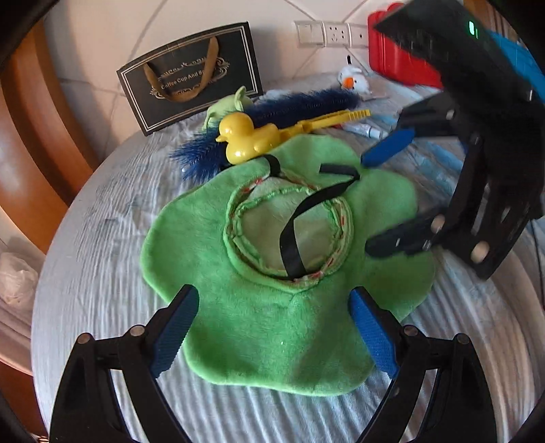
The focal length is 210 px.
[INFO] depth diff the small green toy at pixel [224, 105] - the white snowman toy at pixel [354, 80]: -7.1cm
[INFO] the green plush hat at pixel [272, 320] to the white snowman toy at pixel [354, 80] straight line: 40.7cm
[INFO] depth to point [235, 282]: 12.2cm
